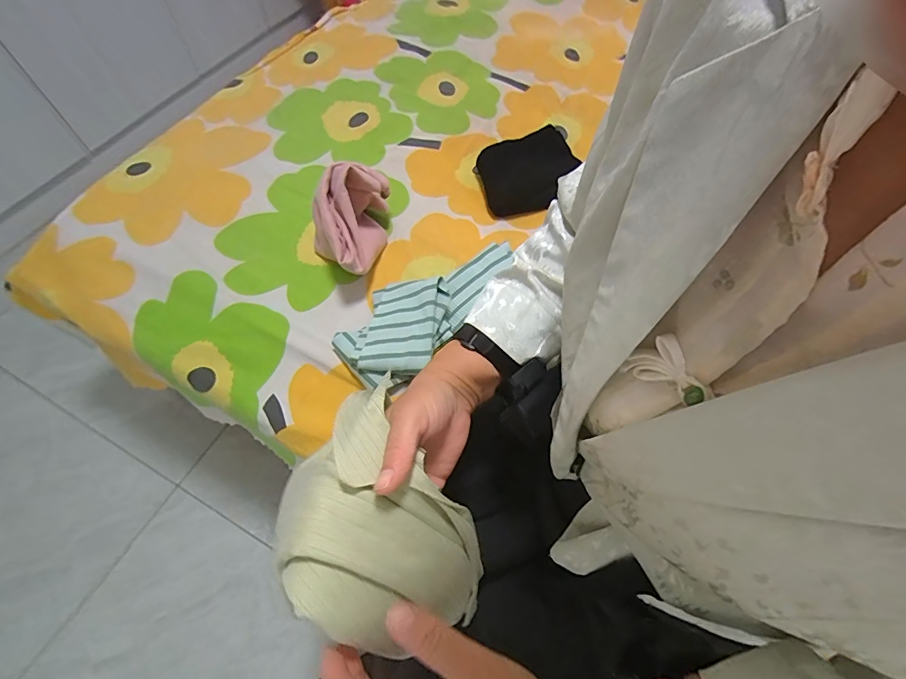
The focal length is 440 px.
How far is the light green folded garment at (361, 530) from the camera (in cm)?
29.8
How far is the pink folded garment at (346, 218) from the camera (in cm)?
66.6
